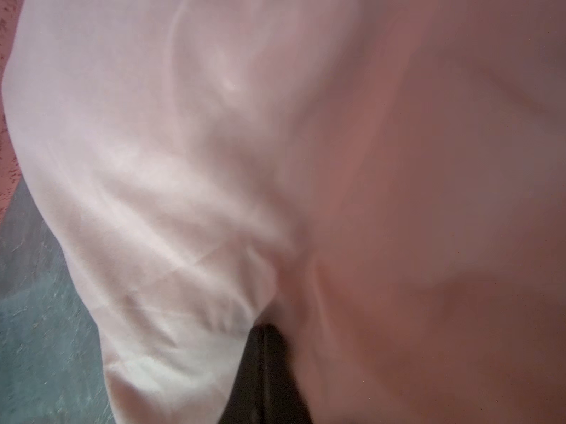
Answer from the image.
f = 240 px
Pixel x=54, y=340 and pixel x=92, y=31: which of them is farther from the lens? pixel x=54, y=340
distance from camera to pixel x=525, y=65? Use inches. roughly 2.7 inches
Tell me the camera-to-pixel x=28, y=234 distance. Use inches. roughly 9.6 inches
